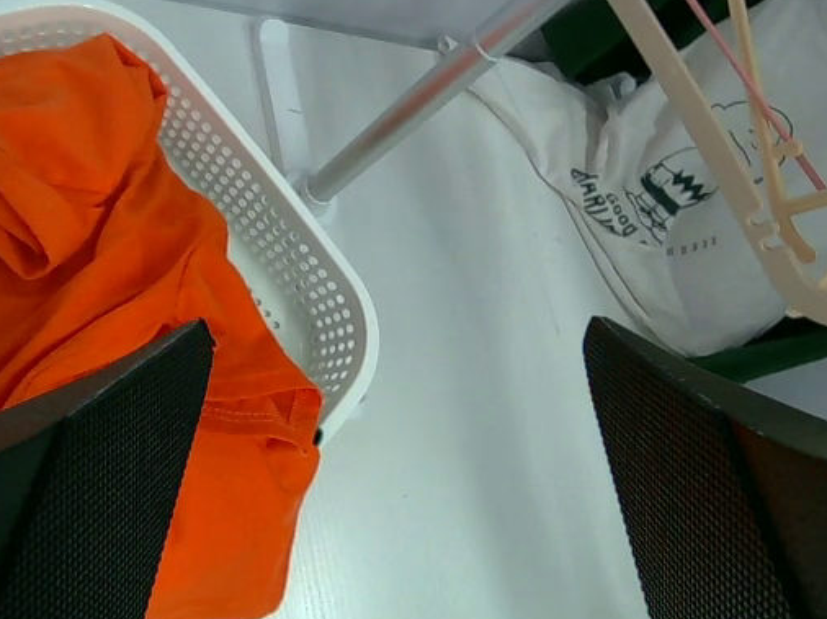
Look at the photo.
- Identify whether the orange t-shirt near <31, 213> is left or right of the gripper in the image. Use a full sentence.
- Relative to my fingers, the orange t-shirt near <31, 213> is on my left.
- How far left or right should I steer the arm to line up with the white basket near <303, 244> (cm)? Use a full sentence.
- Lining my fingers up with the white basket near <303, 244> takes a sideways move of 7.2 centimetres to the left.
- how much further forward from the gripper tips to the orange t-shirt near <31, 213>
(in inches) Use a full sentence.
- For the fingertips to be even with the orange t-shirt near <31, 213>, the arm must advance 5.5 inches.
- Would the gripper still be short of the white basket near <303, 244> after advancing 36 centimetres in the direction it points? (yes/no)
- no
